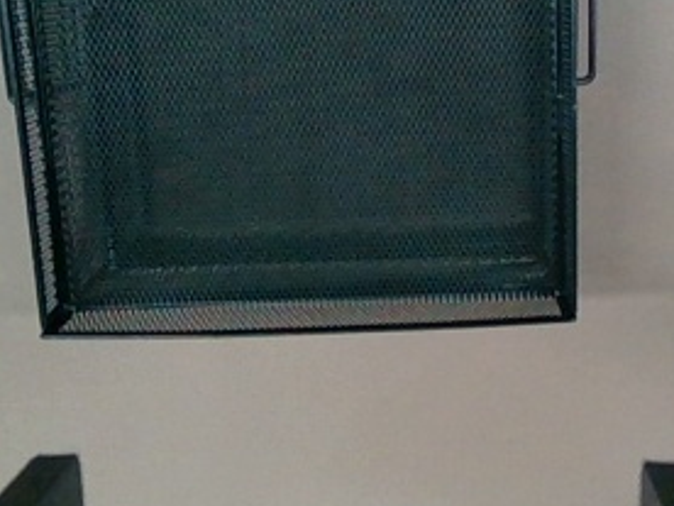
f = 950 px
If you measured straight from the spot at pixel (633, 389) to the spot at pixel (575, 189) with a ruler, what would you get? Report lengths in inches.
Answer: 8.9 inches
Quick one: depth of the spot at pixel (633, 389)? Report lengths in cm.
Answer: 59.7 centimeters
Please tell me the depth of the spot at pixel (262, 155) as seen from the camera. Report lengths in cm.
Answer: 56.4 centimeters
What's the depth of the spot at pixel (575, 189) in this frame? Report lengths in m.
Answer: 0.419 meters
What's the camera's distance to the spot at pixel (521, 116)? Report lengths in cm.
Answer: 54.0 centimeters
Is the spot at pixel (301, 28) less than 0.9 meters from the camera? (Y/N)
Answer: Y
